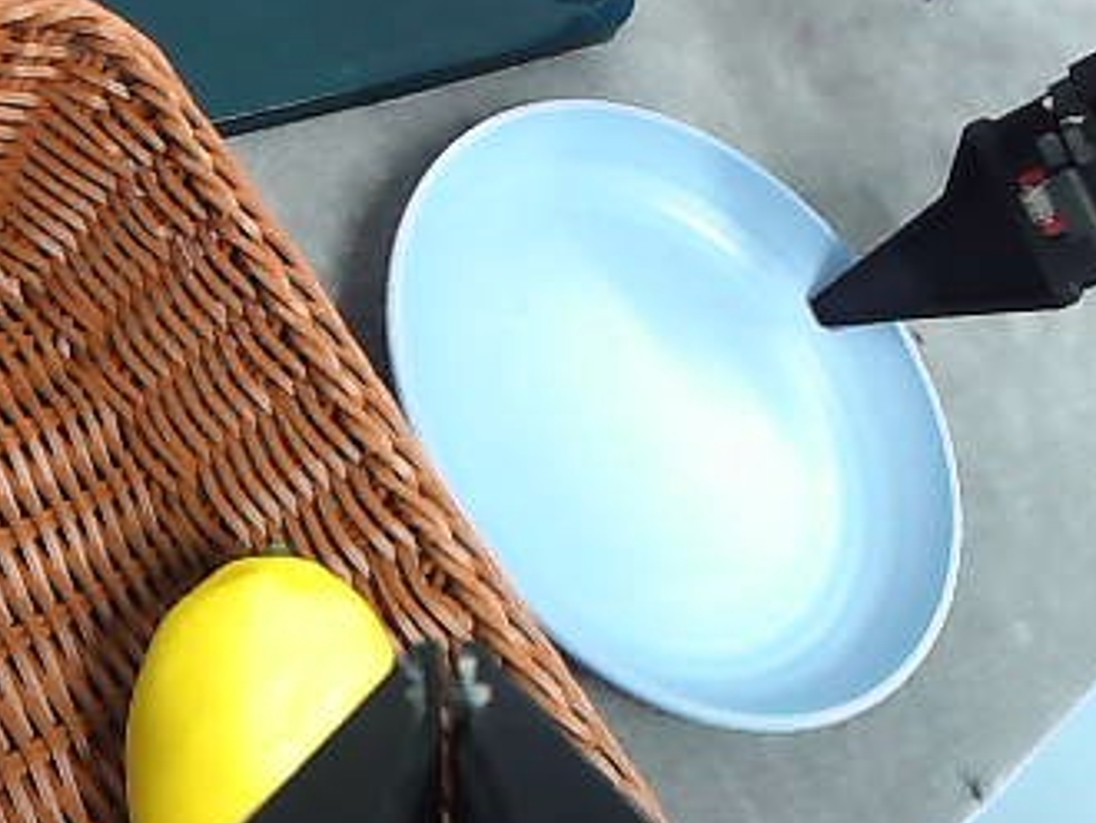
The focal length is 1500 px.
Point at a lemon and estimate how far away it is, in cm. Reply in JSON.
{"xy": [250, 695], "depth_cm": 28.6}
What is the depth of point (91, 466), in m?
0.350
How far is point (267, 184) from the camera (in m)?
0.431
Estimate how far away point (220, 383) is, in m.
0.345
